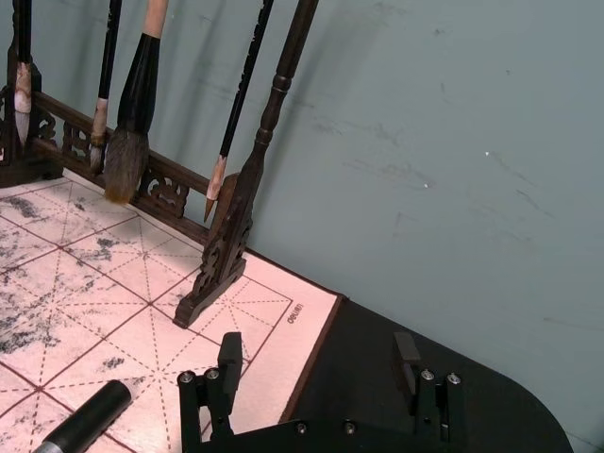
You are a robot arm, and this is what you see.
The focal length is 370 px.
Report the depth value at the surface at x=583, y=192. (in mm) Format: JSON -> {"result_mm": 342}
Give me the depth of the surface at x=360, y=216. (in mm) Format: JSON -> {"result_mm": 409}
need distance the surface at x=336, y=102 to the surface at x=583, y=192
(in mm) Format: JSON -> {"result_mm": 248}
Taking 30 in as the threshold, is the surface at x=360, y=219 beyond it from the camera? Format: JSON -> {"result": false}
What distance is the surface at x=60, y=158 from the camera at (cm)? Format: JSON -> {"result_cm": 35.9}
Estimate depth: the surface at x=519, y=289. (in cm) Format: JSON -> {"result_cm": 38.8}
